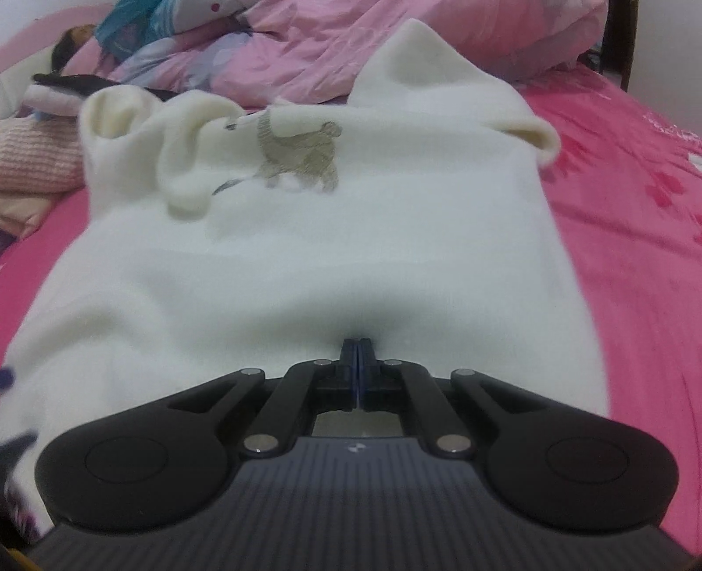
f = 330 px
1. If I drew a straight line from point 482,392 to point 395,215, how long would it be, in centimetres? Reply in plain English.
Approximately 14.0 centimeters.
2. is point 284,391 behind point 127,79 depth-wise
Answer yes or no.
No
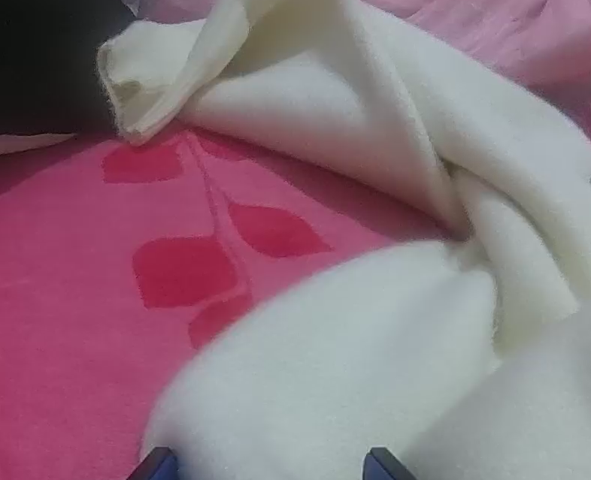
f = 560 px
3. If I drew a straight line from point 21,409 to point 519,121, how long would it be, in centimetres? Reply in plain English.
Approximately 30.5 centimeters.
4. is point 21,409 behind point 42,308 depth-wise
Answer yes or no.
No
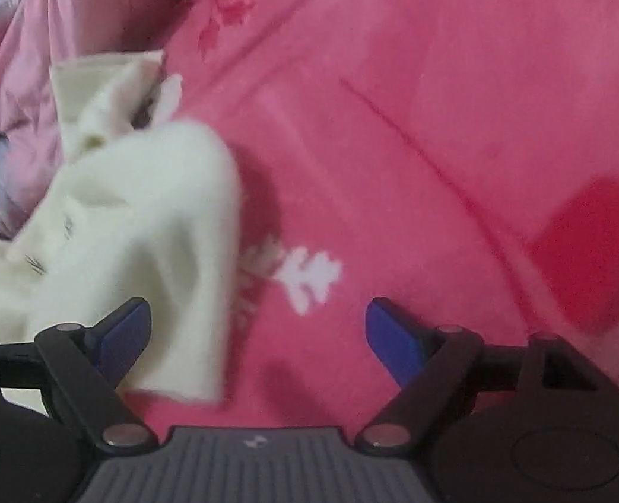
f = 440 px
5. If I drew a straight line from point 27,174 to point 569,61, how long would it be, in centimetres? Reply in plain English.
Approximately 75.7 centimeters.
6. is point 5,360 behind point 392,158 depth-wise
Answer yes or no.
No
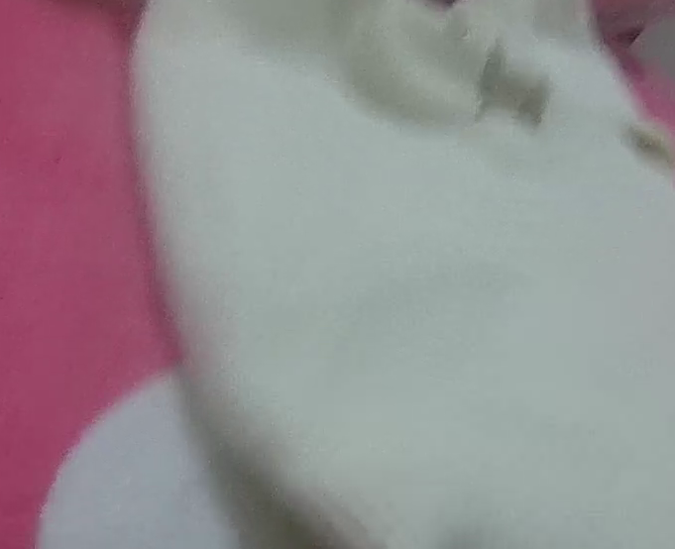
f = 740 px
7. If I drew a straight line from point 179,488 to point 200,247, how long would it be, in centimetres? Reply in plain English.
Approximately 8.9 centimeters.
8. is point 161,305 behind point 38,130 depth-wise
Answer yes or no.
No
